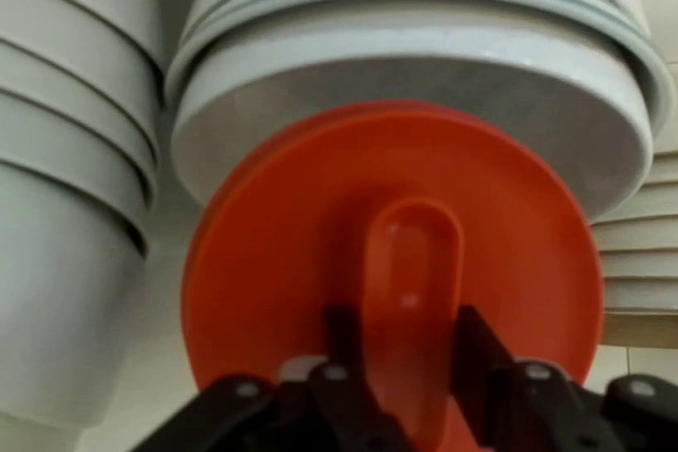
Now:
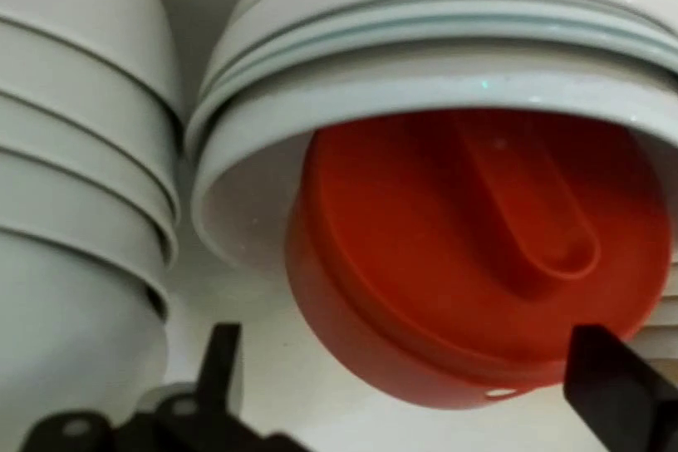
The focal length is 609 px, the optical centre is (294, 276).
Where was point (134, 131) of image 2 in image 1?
[117, 79]
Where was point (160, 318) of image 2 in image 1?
[141, 255]
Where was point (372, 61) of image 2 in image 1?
[330, 15]
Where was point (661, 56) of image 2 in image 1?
[588, 15]
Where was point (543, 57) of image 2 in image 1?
[482, 14]
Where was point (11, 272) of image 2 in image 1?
[3, 200]
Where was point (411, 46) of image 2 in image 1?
[365, 1]
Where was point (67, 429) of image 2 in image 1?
on the gripper
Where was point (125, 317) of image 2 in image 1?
[107, 248]
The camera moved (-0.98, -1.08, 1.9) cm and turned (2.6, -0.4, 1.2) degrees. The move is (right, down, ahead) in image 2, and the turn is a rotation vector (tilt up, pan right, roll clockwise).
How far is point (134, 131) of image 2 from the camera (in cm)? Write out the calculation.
In image 1: (117, 79)
Lens distortion: small
Without the rotation = (117, 79) rotated by (-2.6, 0.4, -1.2) degrees = (120, 113)
Disparity in y = 113 − 131 = -18 px
Pixels from centre = 113 − 276 = -163 px
Depth = (focal length × move down − pixels from centre × move ahead) / disparity = (609 × (-1.08) − (-163) × 1.9) / (-18) = (-657.72 − (-309.7)) / (-18) = -348.02 / (-18) = 19.3 cm
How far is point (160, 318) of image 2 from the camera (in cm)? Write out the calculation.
In image 1: (141, 255)
Lens distortion: small
Without the rotation = (141, 255) rotated by (-2.6, 0.4, -1.2) degrees = (145, 286)
Disparity in y = 286 − 318 = -32 px
Pixels from centre = 286 − 276 = 10 px
Depth = (focal length × move down − pixels from centre × move ahead) / disparity = (609 × (-1.08) − 10 × 1.9) / (-32) = (-657.72 − 19) / (-32) = -676.72 / (-32) = 21.1 cm
